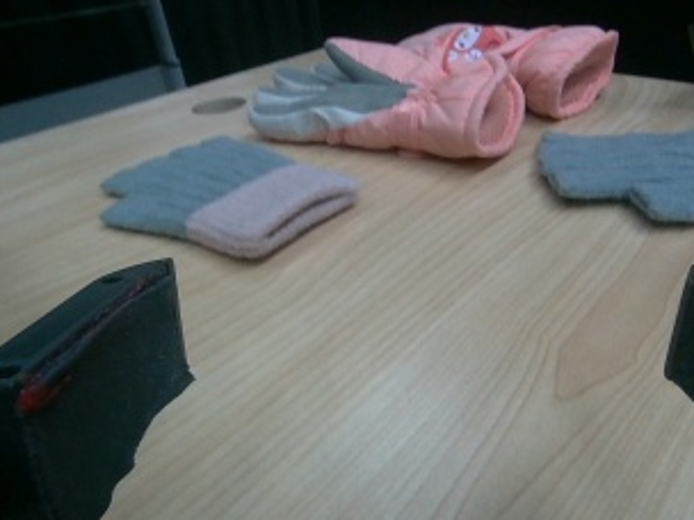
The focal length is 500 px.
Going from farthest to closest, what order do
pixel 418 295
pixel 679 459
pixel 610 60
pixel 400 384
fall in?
pixel 610 60, pixel 418 295, pixel 400 384, pixel 679 459

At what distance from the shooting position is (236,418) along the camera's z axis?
0.16 meters

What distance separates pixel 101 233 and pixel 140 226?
2.6 cm

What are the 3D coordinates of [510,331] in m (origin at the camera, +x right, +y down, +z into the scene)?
(0.061, 0.027, 0.181)

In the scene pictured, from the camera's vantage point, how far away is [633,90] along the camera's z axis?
0.39 m

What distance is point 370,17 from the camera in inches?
43.73

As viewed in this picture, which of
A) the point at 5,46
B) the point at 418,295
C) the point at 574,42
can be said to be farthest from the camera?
the point at 5,46

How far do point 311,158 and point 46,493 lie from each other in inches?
11.61

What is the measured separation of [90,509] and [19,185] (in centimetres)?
35.0

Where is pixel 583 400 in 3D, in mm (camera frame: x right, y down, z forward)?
(75, 45, 152)

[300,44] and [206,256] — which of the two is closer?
[206,256]

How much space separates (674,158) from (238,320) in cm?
24.2

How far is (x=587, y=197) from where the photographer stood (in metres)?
0.25

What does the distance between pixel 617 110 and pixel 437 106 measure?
165 mm

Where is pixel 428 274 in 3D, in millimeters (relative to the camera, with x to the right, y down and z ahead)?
(36, 7, 216)

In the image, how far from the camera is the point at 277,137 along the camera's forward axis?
14.16 inches

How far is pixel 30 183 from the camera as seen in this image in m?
0.35

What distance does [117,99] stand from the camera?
1.59 m

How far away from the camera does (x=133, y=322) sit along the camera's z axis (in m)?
0.08

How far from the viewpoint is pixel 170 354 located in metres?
0.09

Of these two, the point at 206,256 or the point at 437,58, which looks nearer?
the point at 206,256

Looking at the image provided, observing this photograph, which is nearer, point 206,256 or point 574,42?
point 206,256

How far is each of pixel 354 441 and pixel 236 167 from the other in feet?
0.66
